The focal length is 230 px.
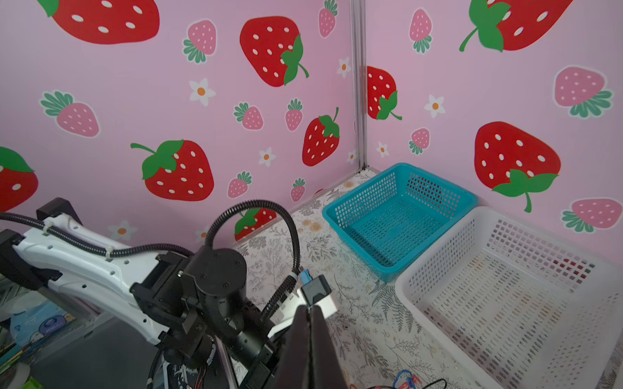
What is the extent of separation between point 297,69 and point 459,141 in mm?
509

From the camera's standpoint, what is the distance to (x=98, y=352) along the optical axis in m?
0.571

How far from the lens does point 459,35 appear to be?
0.541 m

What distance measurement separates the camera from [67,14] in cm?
41.3

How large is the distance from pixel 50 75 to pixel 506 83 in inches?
36.84

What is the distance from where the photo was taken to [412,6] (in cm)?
59.8

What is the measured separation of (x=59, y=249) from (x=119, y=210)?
1.110 feet

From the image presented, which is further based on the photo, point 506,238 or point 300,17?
point 300,17

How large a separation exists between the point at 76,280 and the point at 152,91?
0.387 m

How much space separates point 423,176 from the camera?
2.394 feet

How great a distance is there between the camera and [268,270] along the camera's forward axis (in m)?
0.678

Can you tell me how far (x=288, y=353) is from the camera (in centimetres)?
7.0

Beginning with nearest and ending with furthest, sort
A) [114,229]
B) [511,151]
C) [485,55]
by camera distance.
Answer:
[485,55], [511,151], [114,229]

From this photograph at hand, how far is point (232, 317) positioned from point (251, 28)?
2.033 ft

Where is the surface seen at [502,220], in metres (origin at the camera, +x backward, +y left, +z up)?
(-0.560, -0.455, -0.057)

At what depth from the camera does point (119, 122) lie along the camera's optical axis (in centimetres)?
51.9

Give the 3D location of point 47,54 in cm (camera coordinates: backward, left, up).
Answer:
(-42.1, 49.3, 24.5)

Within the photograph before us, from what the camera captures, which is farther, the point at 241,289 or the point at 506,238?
the point at 506,238

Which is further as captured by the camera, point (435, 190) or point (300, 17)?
point (435, 190)

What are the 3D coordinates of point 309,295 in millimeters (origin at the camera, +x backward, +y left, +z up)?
(-296, 3, -119)

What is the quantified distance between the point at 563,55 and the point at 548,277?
425 mm

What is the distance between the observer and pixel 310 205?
856 millimetres

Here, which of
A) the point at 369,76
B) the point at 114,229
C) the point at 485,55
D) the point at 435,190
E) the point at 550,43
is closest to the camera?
the point at 550,43
